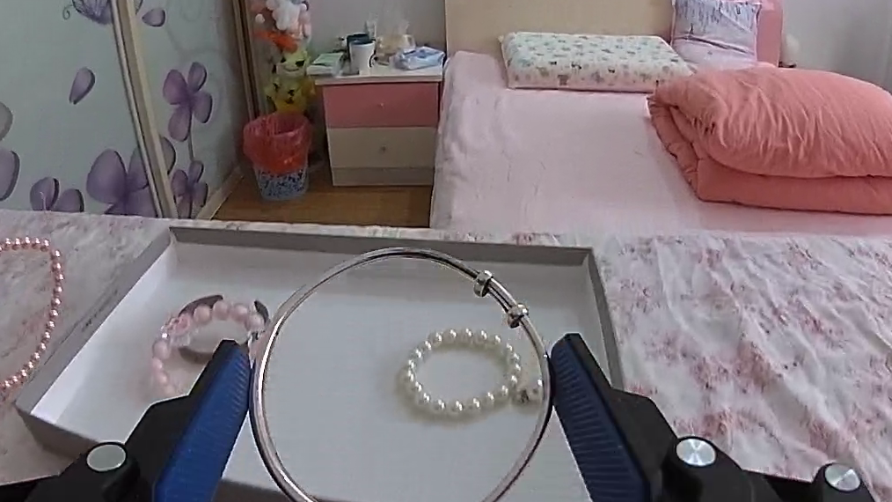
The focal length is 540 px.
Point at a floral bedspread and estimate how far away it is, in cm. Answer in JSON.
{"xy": [796, 352], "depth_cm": 28.7}
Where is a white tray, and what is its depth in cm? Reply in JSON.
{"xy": [347, 432], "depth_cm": 27.3}
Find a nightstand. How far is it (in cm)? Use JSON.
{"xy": [381, 118], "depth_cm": 201.3}
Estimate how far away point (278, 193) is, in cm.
206.7
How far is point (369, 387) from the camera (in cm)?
30.1
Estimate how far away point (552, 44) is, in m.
1.853
